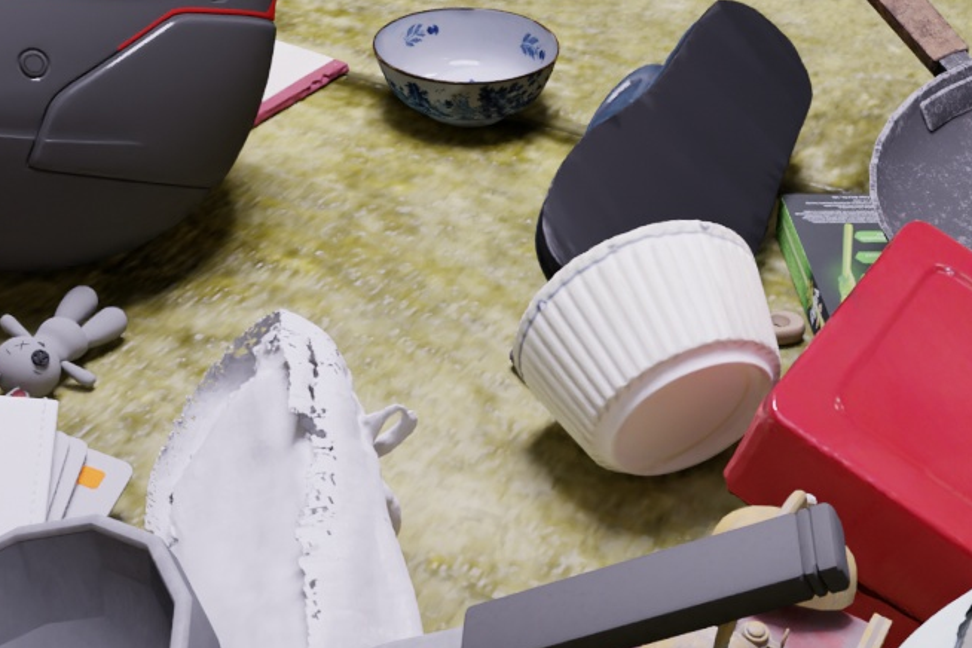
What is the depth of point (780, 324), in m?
0.664
